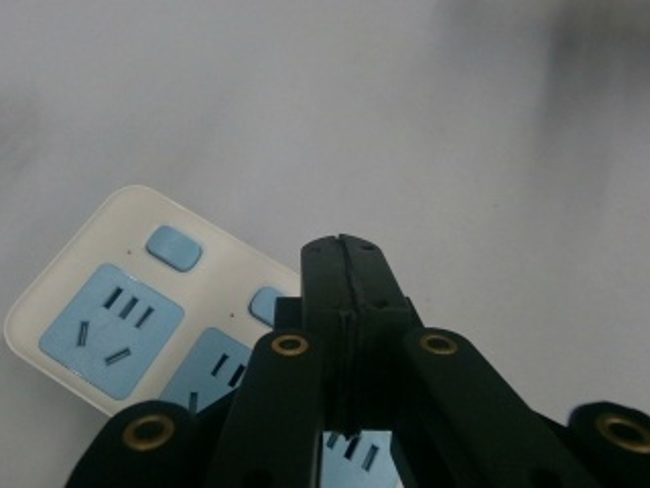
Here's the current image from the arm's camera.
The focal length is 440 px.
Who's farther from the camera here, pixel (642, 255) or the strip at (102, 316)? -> Pixel (642, 255) is farther.
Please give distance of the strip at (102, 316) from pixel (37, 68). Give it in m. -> Approximately 0.145 meters.
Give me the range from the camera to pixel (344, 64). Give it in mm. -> Around 239 millimeters.
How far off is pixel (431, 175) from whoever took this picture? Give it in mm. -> 221 millimeters or so.
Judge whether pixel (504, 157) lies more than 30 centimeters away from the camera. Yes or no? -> No
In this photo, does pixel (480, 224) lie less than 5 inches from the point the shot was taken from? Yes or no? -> No
